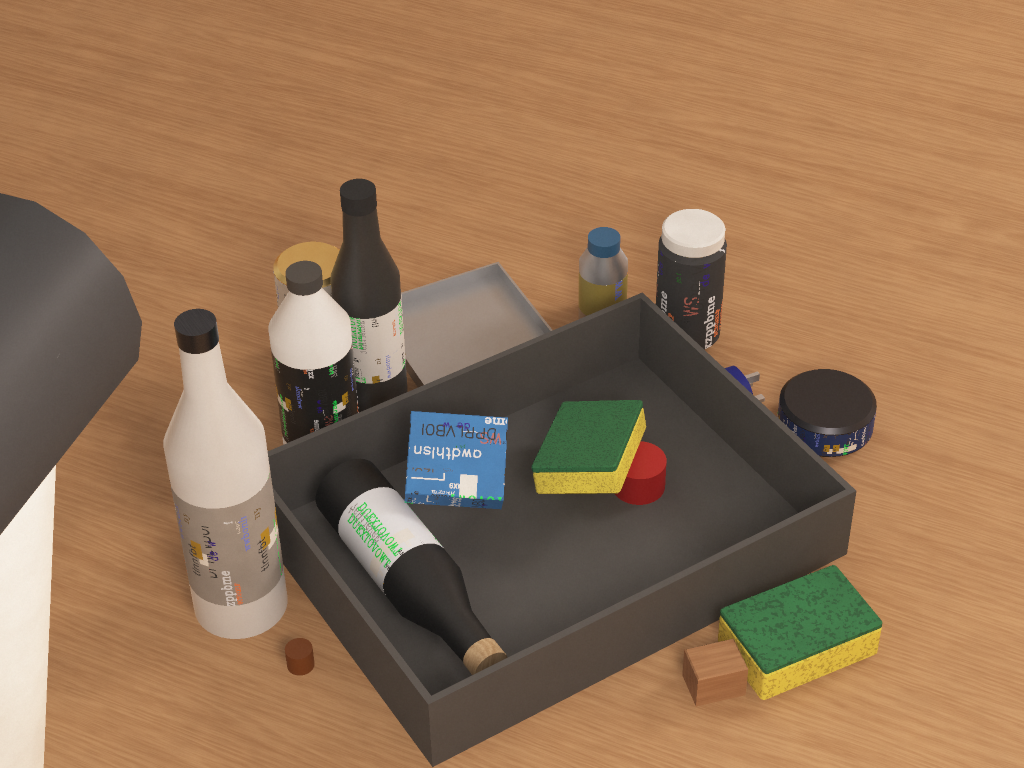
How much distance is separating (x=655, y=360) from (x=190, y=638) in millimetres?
497

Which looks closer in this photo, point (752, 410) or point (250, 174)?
point (752, 410)

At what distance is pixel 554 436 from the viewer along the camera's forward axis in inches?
64.20

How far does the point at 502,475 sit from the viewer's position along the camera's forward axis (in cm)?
156.4

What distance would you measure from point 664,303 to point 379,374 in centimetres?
27.1

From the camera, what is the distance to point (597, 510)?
164.0 centimetres

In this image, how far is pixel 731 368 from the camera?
1725mm

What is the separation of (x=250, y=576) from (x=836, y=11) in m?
1.100

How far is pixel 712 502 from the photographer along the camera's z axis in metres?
1.645

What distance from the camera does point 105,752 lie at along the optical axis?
146.2 cm

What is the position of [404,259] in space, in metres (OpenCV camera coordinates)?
(-0.106, -0.123, 1.902)

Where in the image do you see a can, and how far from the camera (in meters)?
[828, 411], 1.680 meters

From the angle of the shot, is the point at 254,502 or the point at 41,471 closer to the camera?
the point at 41,471

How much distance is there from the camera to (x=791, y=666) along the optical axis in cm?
147.6

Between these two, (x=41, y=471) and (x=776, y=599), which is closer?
(x=41, y=471)

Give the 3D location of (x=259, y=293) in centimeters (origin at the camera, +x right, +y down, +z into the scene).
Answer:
(-24.5, -8.8, 186.6)

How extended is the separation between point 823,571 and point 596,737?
0.758 feet

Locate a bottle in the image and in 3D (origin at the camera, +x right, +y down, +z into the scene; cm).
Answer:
[602, 272], at (8.3, -10.3, 177.1)

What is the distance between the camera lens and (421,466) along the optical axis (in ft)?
5.125
